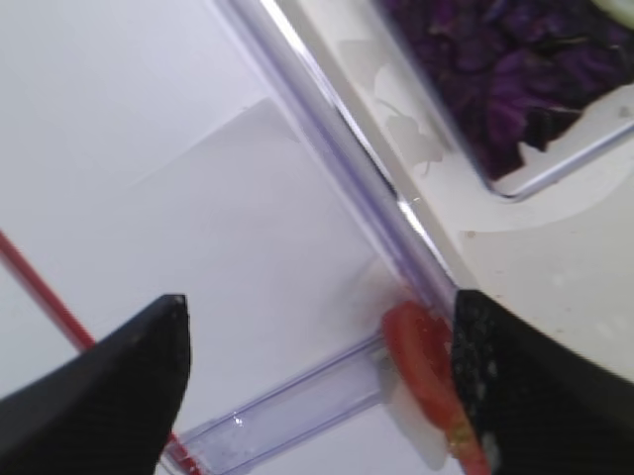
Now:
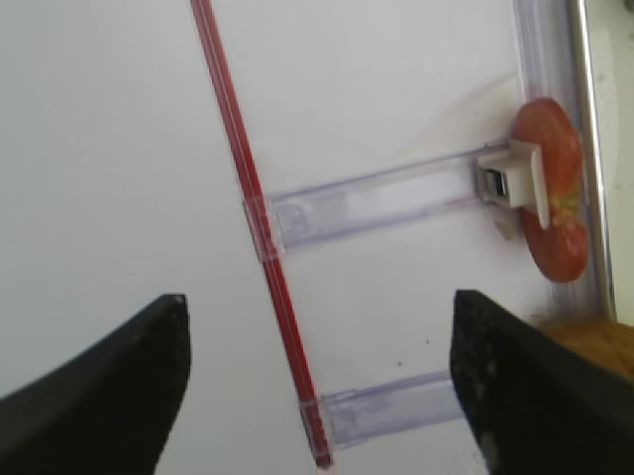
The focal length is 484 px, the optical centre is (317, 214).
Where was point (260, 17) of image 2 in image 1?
[98, 284]
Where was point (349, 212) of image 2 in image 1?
[263, 428]
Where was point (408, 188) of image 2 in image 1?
[314, 391]
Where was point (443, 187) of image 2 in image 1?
[349, 381]
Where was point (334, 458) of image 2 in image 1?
out of view
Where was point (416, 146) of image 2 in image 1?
[305, 352]
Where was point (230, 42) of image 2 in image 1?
[80, 314]
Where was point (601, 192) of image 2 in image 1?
hidden
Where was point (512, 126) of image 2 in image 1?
[397, 305]
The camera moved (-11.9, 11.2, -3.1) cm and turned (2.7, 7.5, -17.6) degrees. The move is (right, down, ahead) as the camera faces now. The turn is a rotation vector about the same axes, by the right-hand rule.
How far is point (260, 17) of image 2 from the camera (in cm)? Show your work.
Same point in image 1: (98, 284)
Lens distortion: small
Without the rotation = (98, 284) rotated by (-2.7, -7.5, 17.6) degrees = (0, 228)
Disparity in x = 0 − 260 = -260 px
Pixels from centre = 0 − 317 = -317 px
Depth = (focal length × move right − pixels from centre × move ahead) / disparity = (484 × (-11.9) − (-317) × (-3.1)) / (-260) = (-5759.6 − 982.7) / (-260) = -6742.3 / (-260) = 25.9 cm
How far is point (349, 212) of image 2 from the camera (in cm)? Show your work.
Same point in image 1: (263, 428)
Lens distortion: small
Without the rotation = (263, 428) rotated by (-2.7, -7.5, 17.6) degrees = (127, 425)
Disparity in x = 127 − 349 = -222 px
Pixels from centre = 127 − 317 = -190 px
Depth = (focal length × move right − pixels from centre × move ahead) / disparity = (484 × (-11.9) − (-190) × (-3.1)) / (-222) = (-5759.6 − 589) / (-222) = -6348.6 / (-222) = 28.6 cm
